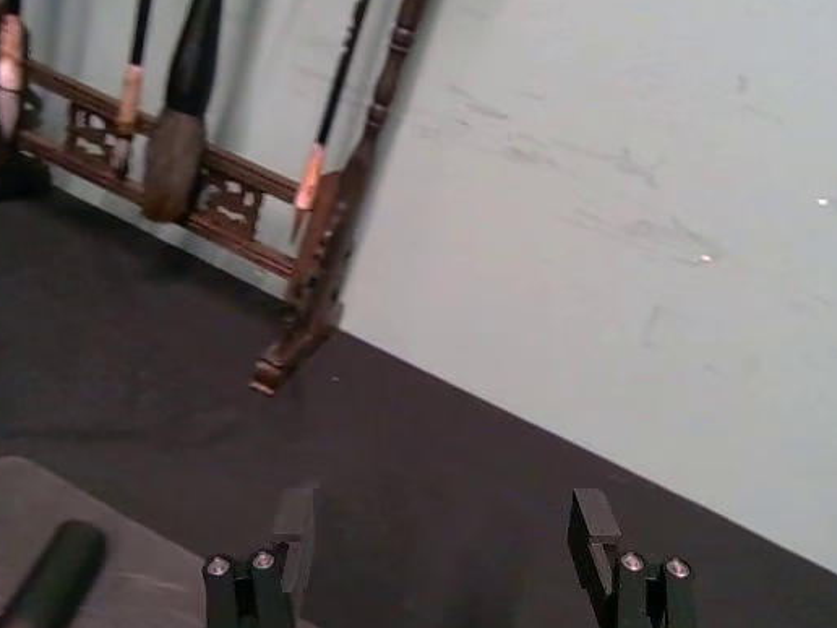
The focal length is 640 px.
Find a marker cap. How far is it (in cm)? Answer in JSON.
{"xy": [36, 607], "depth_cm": 20.4}
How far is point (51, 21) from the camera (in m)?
0.45
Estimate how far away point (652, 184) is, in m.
0.36
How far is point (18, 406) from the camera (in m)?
0.30
